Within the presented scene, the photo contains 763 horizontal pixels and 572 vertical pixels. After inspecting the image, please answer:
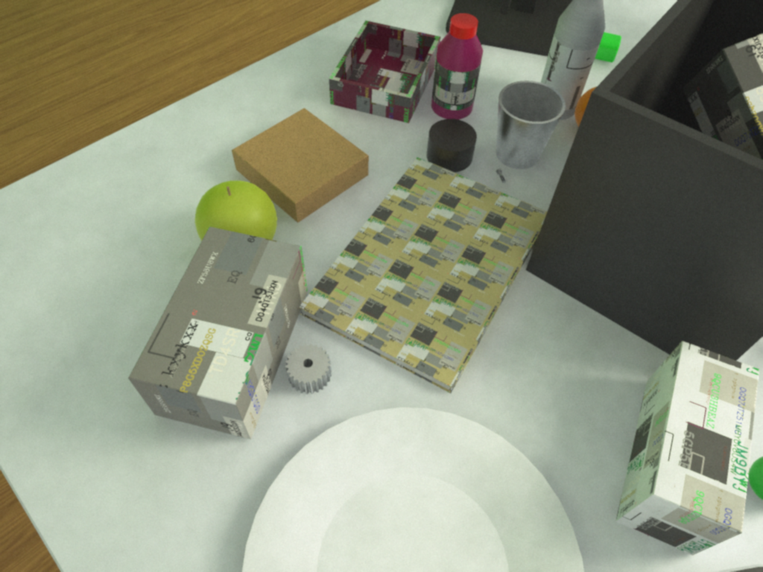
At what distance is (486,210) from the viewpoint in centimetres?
65.0

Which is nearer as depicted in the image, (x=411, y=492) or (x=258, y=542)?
(x=258, y=542)

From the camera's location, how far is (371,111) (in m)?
0.75

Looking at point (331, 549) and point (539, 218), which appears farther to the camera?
point (539, 218)

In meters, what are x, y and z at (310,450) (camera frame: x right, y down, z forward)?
(-0.058, 0.134, 0.492)

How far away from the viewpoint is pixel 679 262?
49.2 cm

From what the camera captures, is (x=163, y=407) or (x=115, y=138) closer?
(x=163, y=407)

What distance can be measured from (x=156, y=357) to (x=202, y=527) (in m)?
0.14

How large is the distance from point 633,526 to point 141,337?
45.5 cm

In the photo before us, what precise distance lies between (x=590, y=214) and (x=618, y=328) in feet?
0.43

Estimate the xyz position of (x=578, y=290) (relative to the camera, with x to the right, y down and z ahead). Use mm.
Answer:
(193, 5, 591)

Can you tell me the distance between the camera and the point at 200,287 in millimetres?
512

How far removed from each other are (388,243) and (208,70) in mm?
1385

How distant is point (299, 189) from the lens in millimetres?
635

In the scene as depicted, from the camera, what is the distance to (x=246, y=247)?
0.54m

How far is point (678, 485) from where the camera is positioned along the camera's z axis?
0.42 meters

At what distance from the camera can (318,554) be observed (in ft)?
1.51

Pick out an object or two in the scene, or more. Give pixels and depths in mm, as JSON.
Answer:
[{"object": "box", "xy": [691, 450], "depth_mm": 438}]
